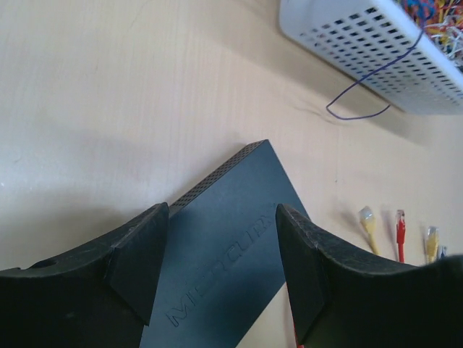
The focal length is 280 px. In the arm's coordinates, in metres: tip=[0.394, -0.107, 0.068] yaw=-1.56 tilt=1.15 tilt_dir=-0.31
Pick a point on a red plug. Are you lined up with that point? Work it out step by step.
Red plug: at (401, 215)
Spot straight below the gripper: (193, 211)
Gap right in the picture ≈ 0.313 m
Gap up in the picture ≈ 0.000 m
Picture right, in the arm's axes = (cos(yaw), sin(yaw)) = (cos(-1.56), sin(-1.56)) = (0.011, -1.000)
Picture up, in the arm's axes = (-sin(yaw), cos(yaw)) = (1.000, 0.011)
Move = gap right × picture right + gap up × picture up = 0.313 × (0.011, -1.000) + 0.000 × (1.000, 0.011) = (0.003, -0.313) m
Goal = tip + move = (0.394, -0.107) + (0.003, -0.313) = (0.397, -0.420) m
Length of the move = √(0.003² + (-0.313)²) = 0.313 m
Lined up (within 0.02 m)? 0.313 ≥ 0.02, so no
